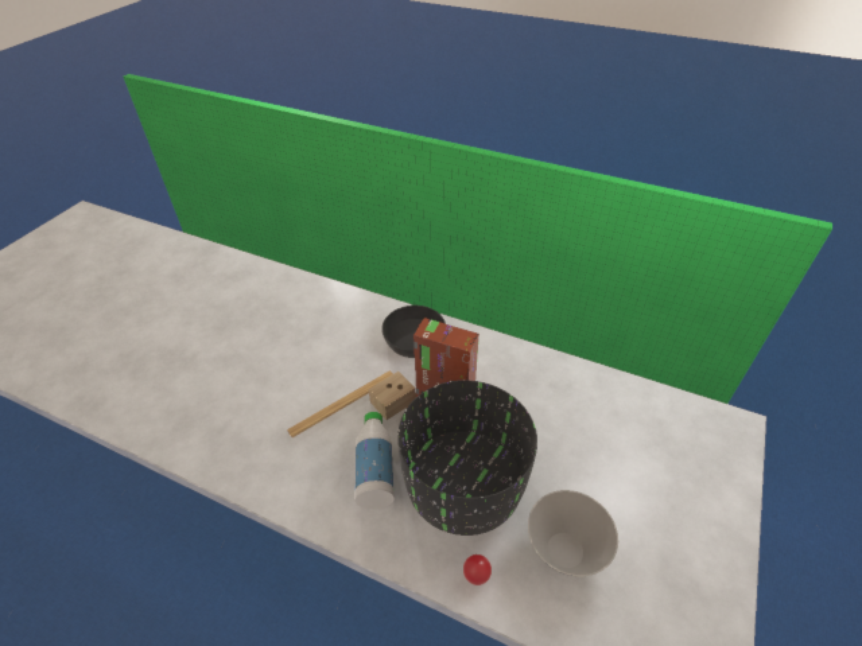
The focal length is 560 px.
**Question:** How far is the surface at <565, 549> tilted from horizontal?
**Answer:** roughly 0°

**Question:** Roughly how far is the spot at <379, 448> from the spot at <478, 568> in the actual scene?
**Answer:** roughly 23.0 cm

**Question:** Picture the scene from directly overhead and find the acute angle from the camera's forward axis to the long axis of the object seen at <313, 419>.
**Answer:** roughly 53°

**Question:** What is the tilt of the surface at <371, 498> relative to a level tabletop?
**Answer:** roughly 90°

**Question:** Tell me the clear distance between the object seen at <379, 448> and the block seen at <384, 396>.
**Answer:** roughly 1.3 cm

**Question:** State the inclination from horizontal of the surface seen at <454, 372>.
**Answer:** roughly 90°

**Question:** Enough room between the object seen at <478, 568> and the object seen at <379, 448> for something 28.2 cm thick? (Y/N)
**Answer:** N

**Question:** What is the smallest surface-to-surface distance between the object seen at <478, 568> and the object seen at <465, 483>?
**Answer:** roughly 3.5 cm

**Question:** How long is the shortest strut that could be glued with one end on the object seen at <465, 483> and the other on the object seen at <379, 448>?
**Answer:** roughly 1.6 cm

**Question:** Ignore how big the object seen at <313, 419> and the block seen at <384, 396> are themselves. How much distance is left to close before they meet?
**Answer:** roughly 1.8 cm

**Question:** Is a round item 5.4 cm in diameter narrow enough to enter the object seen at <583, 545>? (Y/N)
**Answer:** Y

